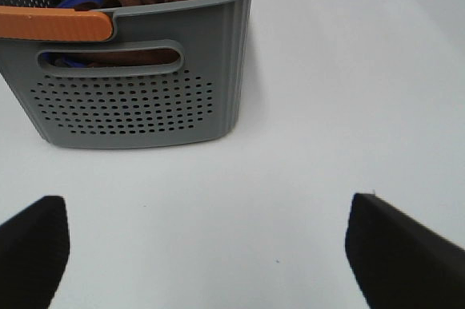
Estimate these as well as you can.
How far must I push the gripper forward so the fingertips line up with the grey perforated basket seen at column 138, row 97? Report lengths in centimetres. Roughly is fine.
25 centimetres.
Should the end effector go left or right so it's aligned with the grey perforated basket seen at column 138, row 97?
Left.
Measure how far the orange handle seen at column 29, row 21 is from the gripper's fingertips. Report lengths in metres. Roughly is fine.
0.24 metres.
